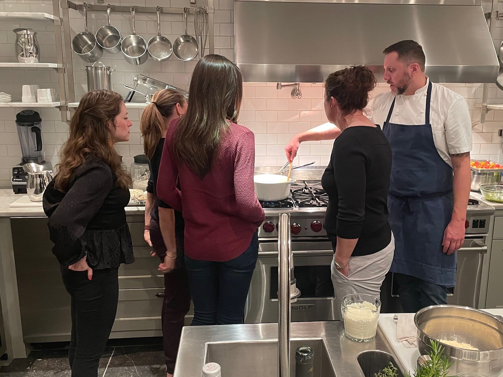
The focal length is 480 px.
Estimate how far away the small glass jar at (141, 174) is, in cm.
333.0
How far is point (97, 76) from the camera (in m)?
3.195
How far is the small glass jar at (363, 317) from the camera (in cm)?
144.1
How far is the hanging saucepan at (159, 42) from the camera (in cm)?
333.8
